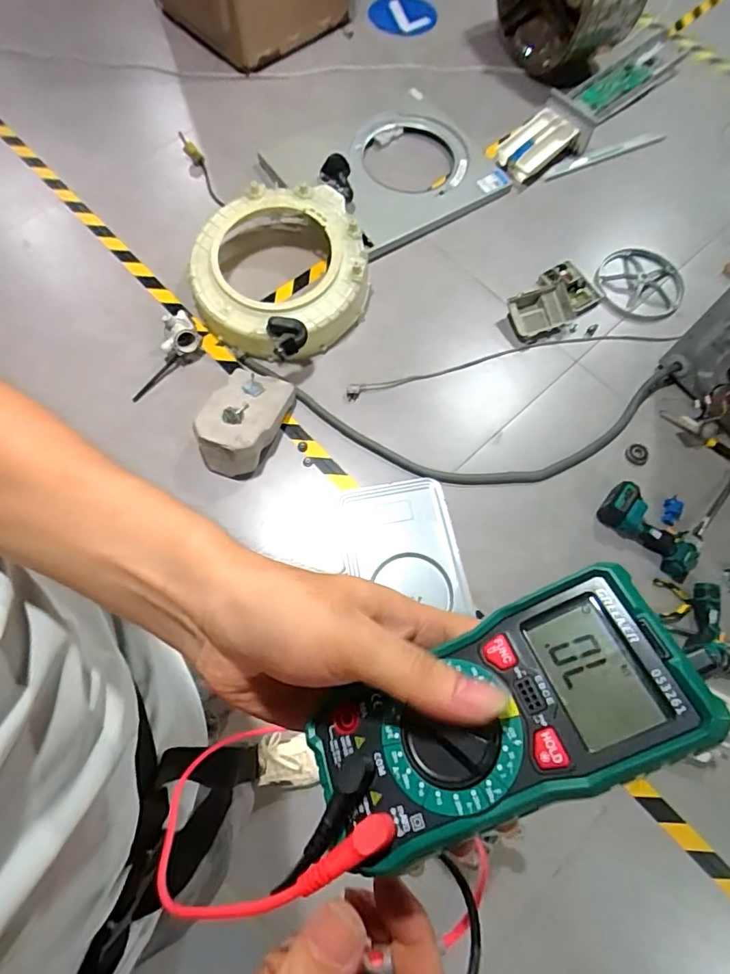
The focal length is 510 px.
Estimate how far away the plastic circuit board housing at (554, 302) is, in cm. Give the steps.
Endpoints: (514, 334), (586, 278)
Real span ~ 28.7 cm
Span in pixels = sqrt((586 - 514)**2 + (334 - 278)**2) = 91 px
Depth = focal length * real span / span in pixels = 510 * 28.7 / 91 = 160.8 cm
